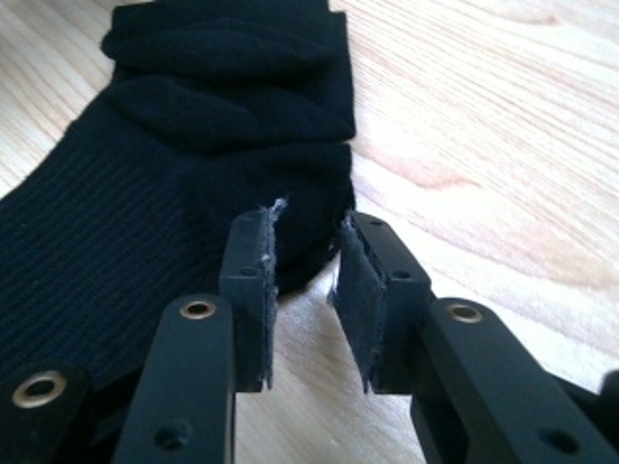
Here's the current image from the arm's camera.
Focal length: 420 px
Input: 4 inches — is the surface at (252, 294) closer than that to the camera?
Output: yes
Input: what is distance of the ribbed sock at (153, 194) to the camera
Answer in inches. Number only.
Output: 4.6
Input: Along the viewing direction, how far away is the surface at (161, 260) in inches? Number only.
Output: 4.1
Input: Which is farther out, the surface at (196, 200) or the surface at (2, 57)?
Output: surface at (2, 57)
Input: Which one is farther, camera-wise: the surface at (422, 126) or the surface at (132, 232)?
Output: surface at (422, 126)
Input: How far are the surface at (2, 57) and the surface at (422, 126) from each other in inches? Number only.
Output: 6.7
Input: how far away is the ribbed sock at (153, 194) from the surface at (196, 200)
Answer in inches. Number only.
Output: 0.5
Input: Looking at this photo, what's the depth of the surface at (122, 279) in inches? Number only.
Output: 4.0
